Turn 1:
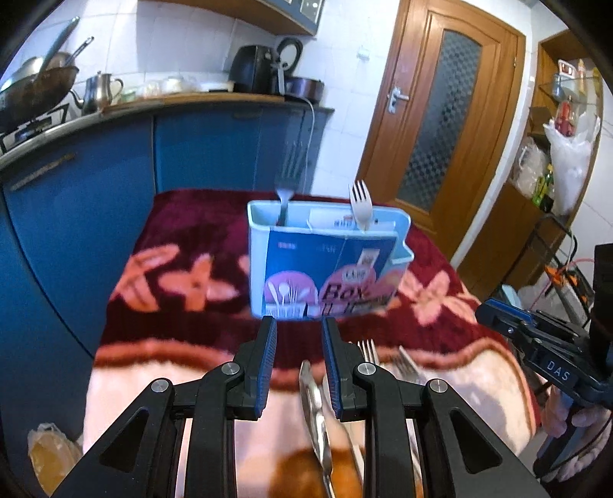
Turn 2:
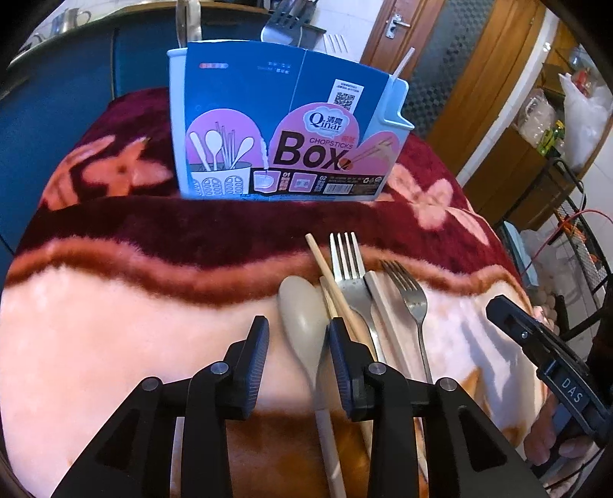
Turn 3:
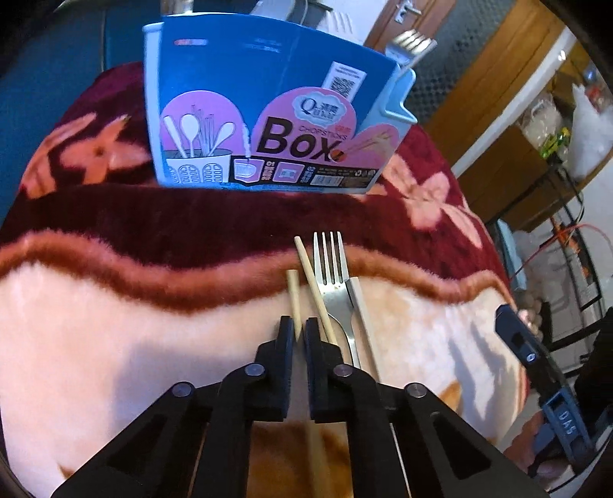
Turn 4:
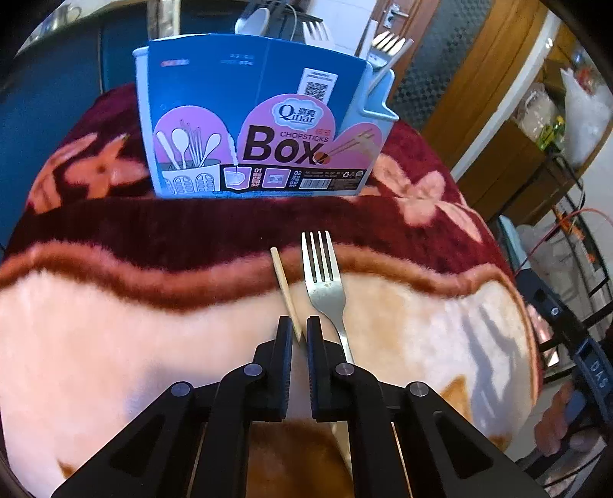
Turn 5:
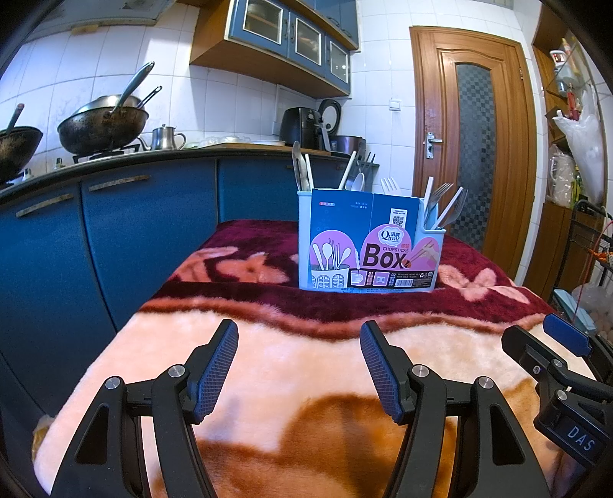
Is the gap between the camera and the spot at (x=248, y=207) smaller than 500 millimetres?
no

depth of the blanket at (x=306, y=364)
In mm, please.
I'd say 169 millimetres.

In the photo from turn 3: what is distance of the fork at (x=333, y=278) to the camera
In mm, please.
145 millimetres.

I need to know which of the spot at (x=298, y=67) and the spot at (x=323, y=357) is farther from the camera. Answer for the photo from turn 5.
Looks like the spot at (x=298, y=67).

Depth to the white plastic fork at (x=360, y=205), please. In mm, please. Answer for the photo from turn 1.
264 millimetres.

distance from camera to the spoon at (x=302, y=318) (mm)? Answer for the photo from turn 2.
About 120 millimetres.

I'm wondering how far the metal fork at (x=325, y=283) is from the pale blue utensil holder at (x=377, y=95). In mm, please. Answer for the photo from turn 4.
Around 169 millimetres.

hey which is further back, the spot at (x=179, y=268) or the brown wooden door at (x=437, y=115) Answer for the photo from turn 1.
The more distant is the brown wooden door at (x=437, y=115).

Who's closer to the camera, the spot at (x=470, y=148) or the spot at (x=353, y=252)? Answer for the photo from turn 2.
That would be the spot at (x=353, y=252).

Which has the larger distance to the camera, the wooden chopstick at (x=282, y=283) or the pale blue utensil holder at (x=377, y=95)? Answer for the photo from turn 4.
That's the pale blue utensil holder.

